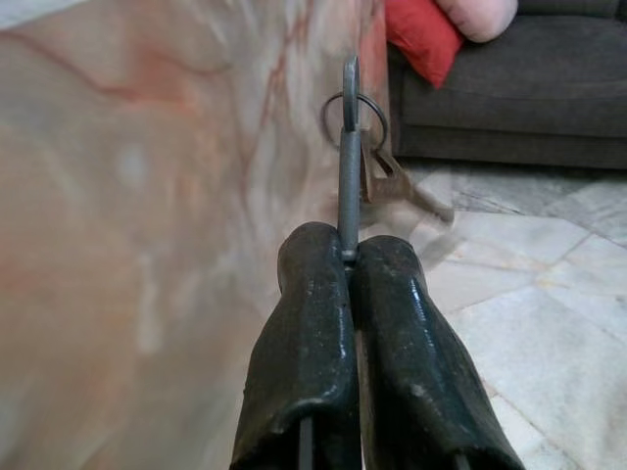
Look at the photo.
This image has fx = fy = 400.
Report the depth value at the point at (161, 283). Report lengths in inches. 4.6
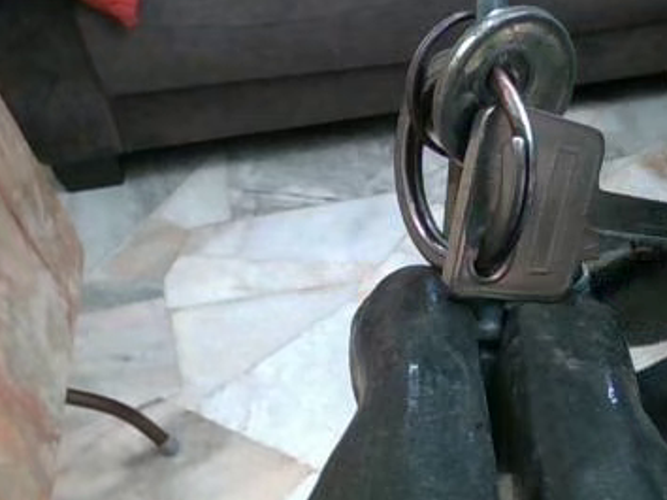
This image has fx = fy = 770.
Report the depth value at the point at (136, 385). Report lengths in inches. 47.0
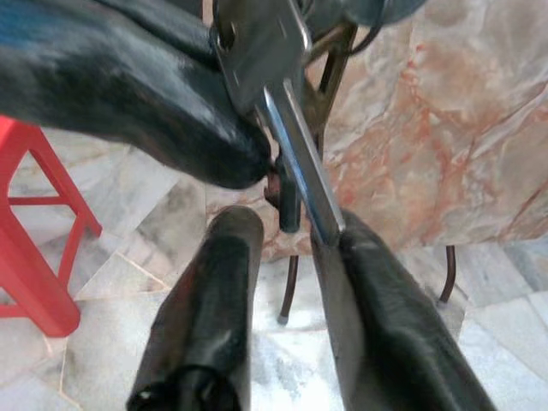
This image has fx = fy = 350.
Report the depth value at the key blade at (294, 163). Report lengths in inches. 3.0
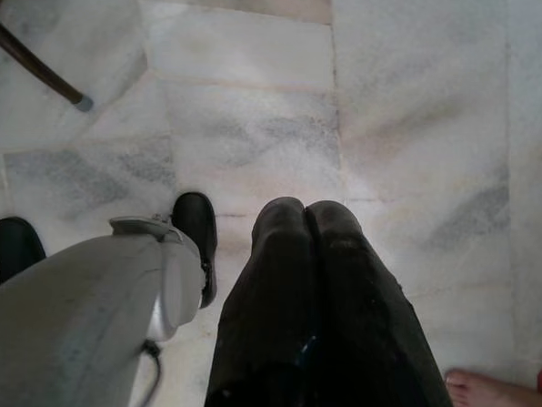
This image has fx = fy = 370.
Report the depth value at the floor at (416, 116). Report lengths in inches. 25.0
